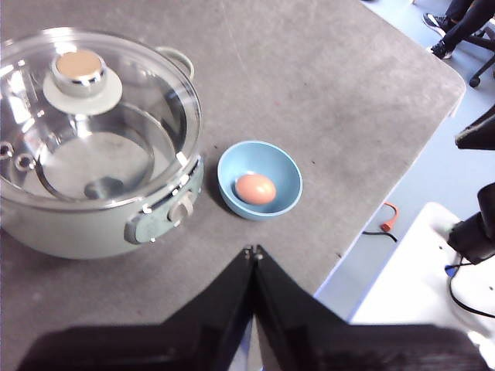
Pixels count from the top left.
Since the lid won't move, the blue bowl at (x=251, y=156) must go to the left in the image to meet it.
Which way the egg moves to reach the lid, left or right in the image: left.
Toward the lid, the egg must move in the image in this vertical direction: up.
